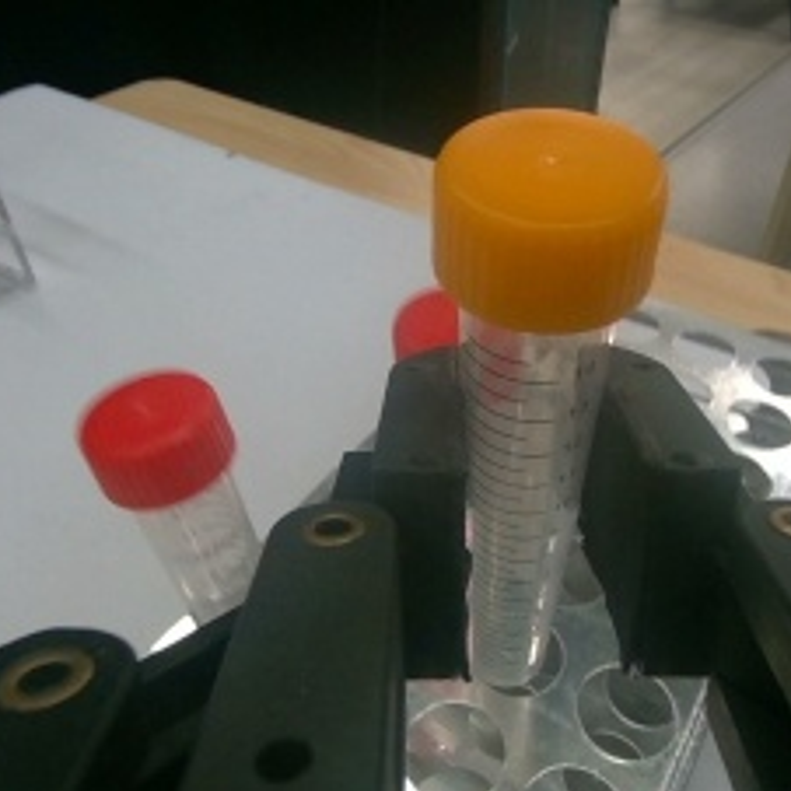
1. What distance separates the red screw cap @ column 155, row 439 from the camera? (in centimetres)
10.8 centimetres
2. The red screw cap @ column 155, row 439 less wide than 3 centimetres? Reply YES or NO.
YES
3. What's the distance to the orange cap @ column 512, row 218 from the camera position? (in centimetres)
6.3 centimetres
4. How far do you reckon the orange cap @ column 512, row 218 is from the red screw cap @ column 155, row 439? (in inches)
2.7 inches
